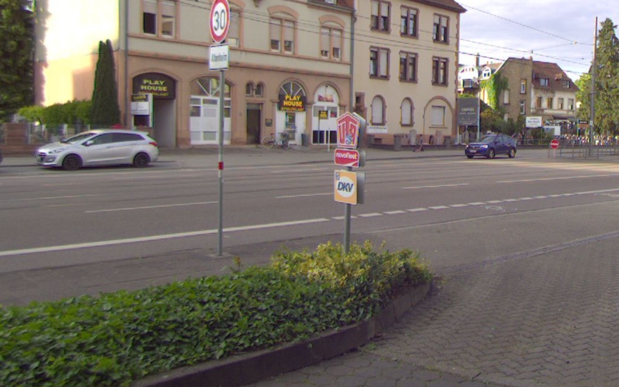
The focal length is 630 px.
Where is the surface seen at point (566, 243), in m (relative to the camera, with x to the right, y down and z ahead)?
(3.95, 0.76, 9.28)

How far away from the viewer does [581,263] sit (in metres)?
7.81

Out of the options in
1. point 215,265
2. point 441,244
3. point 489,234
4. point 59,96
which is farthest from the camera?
point 59,96

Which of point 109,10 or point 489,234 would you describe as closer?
point 489,234

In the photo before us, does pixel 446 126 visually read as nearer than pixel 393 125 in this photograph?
No

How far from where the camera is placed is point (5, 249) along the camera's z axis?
9.61m

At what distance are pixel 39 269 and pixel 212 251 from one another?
2054 mm

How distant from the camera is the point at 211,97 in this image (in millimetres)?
38612

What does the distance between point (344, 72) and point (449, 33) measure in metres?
12.6

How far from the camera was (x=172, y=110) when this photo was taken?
122 feet

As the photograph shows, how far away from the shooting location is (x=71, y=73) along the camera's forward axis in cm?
3917

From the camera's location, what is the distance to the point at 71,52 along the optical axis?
128ft

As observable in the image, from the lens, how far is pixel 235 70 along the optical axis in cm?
3891

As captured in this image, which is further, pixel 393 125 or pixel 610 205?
pixel 393 125

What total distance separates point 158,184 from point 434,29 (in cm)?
3779

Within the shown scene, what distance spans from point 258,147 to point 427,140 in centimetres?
1475

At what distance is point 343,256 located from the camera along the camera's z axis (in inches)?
234

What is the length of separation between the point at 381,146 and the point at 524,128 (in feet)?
84.3

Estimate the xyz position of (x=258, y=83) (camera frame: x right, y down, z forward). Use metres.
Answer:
(-2.99, -6.59, 40.39)

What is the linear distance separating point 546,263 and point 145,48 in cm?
3094

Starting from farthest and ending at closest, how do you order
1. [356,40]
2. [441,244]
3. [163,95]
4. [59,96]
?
[356,40], [59,96], [163,95], [441,244]

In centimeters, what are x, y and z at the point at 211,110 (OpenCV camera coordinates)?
(-551, -474, 3865)

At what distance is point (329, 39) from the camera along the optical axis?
1700 inches
